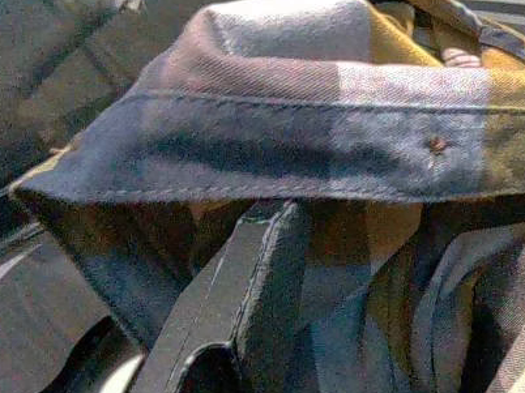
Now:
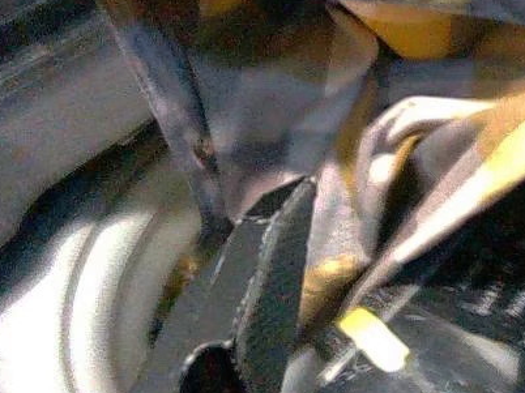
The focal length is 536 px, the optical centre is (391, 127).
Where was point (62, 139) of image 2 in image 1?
hidden
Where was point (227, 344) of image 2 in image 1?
on the gripper
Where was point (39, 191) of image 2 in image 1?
[86, 328]
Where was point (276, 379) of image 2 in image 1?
on the gripper
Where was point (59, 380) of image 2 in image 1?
out of view
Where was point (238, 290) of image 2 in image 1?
on the gripper
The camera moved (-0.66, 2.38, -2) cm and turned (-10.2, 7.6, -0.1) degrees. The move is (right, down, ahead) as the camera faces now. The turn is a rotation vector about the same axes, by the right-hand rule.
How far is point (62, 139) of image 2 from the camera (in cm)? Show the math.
Same point in image 1: hidden, so can't triangulate
Estimated depth: about 31.5 cm
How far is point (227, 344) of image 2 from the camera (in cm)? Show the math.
Same point in image 1: it moves with the camera, so can't triangulate
Estimated depth: about 6.6 cm
